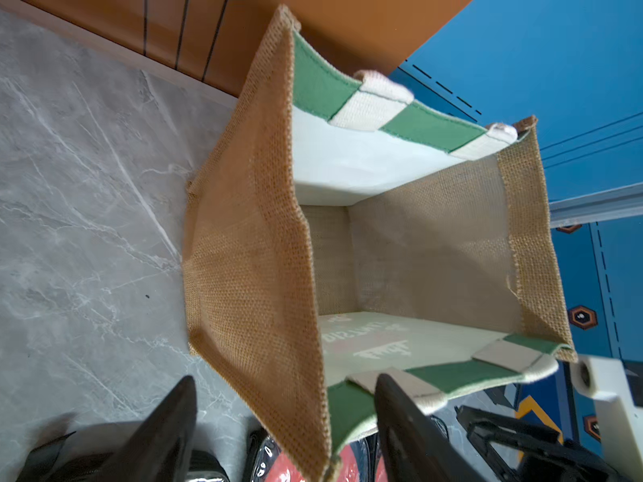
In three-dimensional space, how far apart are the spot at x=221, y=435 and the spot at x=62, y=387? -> Approx. 16 cm.
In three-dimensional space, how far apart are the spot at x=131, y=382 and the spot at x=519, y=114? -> Approx. 57 cm.
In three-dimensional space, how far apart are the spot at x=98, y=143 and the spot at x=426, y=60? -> Approx. 38 cm.
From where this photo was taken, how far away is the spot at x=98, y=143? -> Approx. 26 cm.
